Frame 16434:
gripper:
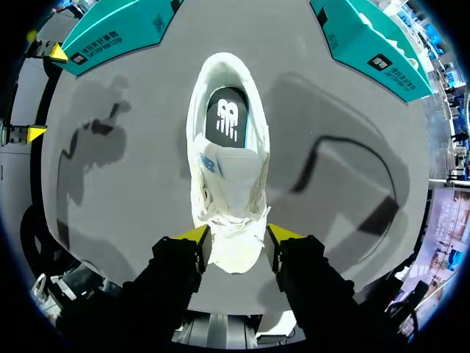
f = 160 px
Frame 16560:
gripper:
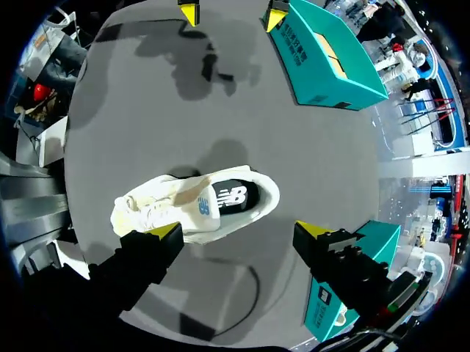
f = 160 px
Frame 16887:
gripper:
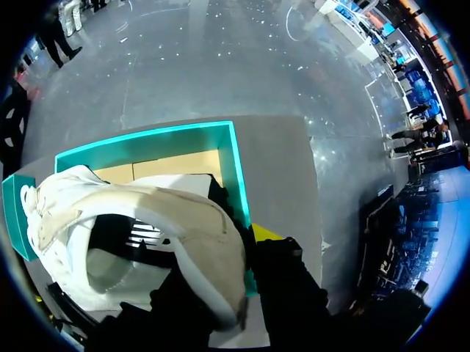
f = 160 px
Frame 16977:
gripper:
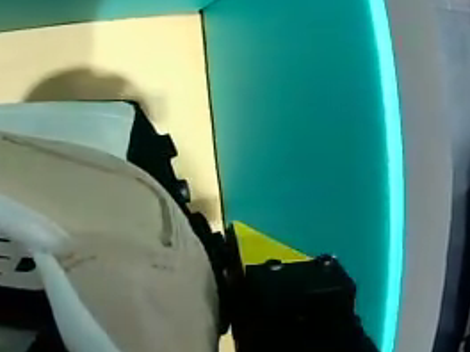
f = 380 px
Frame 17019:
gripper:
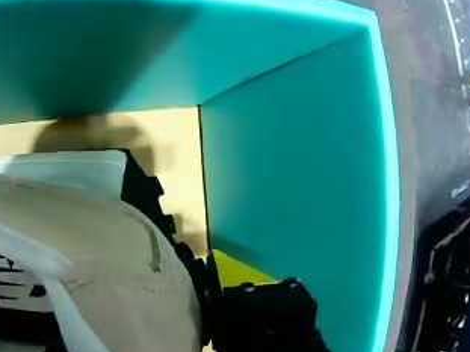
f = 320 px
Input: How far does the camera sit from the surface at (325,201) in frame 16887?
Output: 1.247 m.
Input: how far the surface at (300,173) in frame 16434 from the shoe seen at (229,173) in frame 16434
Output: 0.165 m.
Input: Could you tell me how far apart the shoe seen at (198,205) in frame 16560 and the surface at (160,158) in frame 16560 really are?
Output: 0.140 m.
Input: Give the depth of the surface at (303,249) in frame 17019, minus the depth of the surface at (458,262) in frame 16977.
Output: -1.684 m.
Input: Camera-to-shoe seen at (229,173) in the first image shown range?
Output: 0.123 m.
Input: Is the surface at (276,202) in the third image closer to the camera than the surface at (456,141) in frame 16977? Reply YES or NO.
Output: YES.
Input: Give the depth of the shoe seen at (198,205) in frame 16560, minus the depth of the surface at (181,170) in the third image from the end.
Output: -0.143 m.
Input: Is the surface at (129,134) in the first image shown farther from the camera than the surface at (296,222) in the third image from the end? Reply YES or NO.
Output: NO.
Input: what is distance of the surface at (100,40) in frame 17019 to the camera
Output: 0.067 m.
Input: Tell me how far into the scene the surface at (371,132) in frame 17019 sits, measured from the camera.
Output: 0.090 m.
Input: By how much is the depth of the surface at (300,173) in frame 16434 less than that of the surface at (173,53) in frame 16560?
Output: 0.038 m.
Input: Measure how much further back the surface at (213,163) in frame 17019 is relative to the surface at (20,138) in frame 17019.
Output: 0.042 m.
